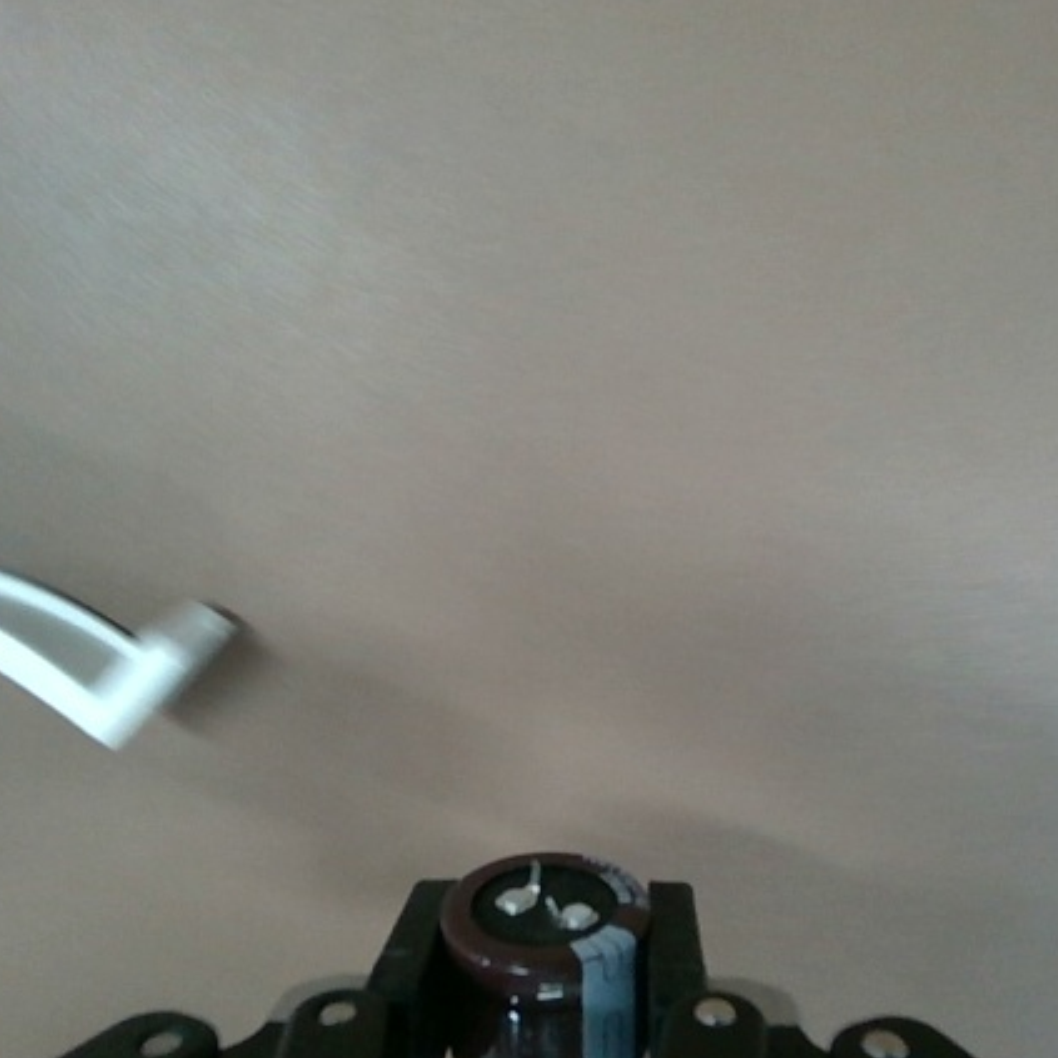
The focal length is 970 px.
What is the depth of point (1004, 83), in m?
0.194
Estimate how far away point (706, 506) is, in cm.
20.5
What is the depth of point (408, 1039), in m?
0.125
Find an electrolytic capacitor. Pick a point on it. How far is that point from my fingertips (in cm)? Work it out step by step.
Where the fingertips would meet: at (549, 973), depth ~ 16.4 cm
Electrolytic capacitor: at (544, 996), depth ~ 12.4 cm
Forward = object depth - fingertip depth = 12.4 - 16.4 = -4.0 cm
Right of the fingertips ~ 0.2 cm
Down from the fingertips ~ -1.2 cm
Straight-line distance = sqrt(forward**2 + right**2 + down**2) = sqrt((-4.0)**2 + 0.2**2 + (-1.2)**2) = 4.2 cm
